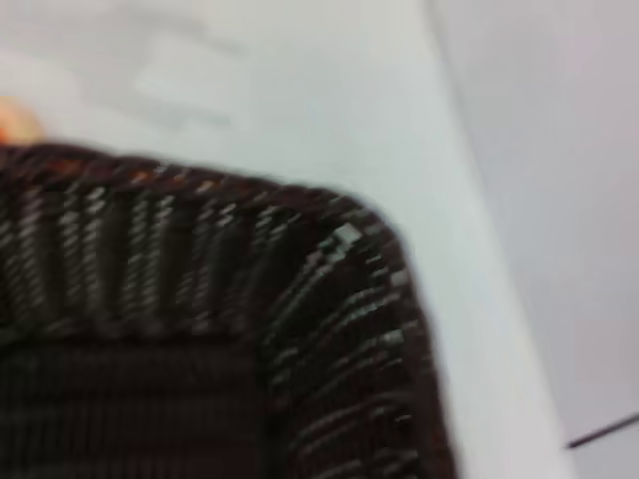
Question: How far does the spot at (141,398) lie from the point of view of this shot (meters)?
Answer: About 0.295 m.

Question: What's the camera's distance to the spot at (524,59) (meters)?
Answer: About 0.416 m.

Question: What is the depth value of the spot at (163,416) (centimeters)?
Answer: About 29.5 cm.

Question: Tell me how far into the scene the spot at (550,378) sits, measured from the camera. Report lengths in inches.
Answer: About 14.8 in.

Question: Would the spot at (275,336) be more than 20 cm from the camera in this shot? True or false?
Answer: True.

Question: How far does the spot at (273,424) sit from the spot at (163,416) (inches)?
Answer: About 2.2 in.

